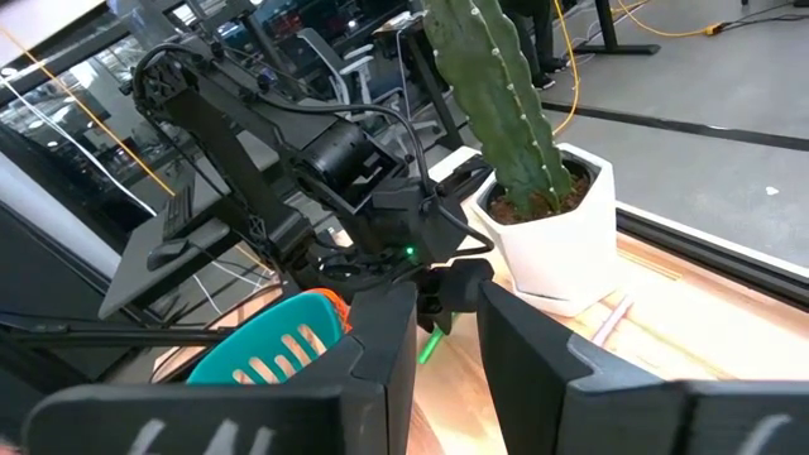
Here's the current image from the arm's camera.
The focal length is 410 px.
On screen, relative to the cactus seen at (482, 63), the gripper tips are lower.
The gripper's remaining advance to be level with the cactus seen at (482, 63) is 251 mm.
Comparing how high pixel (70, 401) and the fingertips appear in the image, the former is lower.
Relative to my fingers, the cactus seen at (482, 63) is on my right.
